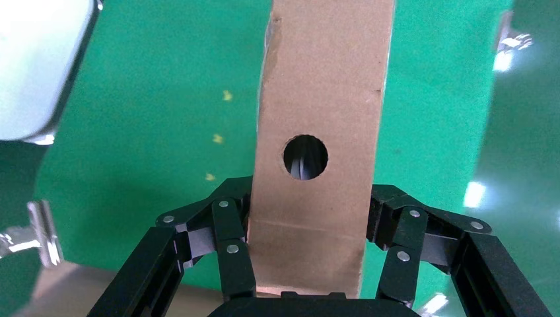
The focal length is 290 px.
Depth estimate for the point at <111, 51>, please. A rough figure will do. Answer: Approx. 36 cm.
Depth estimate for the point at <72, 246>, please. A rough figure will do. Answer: Approx. 35 cm.
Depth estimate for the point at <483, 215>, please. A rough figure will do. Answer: Approx. 49 cm.
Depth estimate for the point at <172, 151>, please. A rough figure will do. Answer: Approx. 37 cm.
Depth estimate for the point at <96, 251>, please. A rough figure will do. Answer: Approx. 36 cm.
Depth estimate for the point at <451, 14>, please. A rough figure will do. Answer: Approx. 46 cm.
